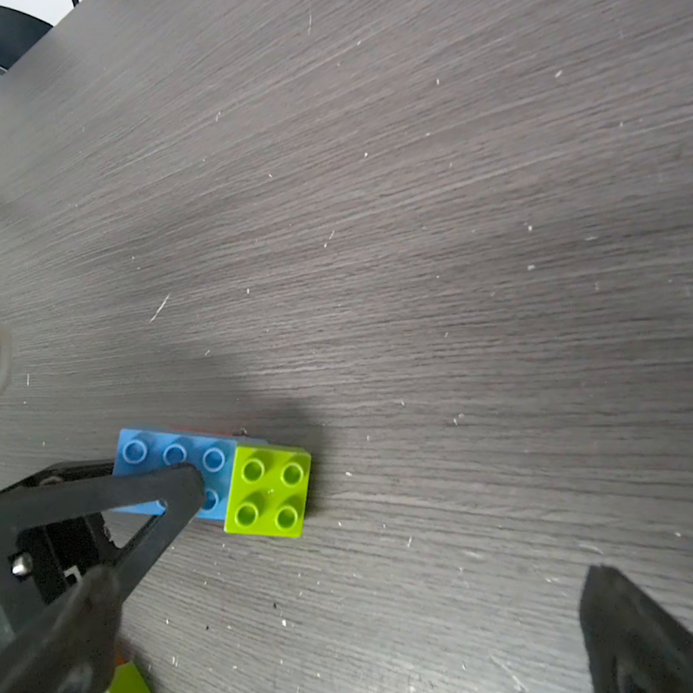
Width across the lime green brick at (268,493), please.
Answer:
0.031 m.
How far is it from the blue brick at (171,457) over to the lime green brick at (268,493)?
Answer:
0.043 m.
